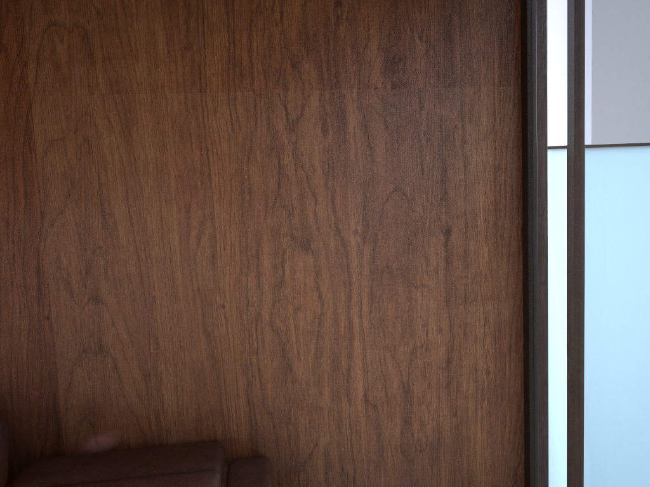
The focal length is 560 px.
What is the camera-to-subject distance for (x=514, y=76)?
2.02m

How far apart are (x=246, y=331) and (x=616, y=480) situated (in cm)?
124

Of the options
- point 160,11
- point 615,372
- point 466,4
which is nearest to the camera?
point 615,372

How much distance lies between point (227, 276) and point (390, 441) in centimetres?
86

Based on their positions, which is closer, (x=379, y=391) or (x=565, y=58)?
(x=565, y=58)

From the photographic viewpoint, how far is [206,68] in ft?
6.17

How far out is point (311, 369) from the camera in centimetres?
203

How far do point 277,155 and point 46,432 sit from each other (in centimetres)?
123

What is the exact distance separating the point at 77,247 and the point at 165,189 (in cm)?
35

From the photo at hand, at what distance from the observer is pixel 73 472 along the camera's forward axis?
1779 mm

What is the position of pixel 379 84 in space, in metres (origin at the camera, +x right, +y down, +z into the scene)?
(0.16, -0.57, 1.96)

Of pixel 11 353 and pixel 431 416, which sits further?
pixel 431 416

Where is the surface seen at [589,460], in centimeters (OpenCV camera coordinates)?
(80, 67, 176)

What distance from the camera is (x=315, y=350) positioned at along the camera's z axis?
6.63 feet

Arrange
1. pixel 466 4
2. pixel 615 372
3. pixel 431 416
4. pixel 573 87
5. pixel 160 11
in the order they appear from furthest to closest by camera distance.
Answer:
pixel 431 416, pixel 466 4, pixel 160 11, pixel 573 87, pixel 615 372

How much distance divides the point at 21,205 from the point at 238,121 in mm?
763

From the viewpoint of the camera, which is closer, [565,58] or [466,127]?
[565,58]

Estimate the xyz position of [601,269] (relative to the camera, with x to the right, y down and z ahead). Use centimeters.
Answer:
(78, 7, 164)

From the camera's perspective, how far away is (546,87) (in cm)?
189

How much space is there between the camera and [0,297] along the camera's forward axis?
6.11 feet

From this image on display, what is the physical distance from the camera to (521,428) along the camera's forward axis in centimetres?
216

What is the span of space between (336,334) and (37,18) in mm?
1436

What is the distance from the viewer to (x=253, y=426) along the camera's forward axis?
2019 millimetres
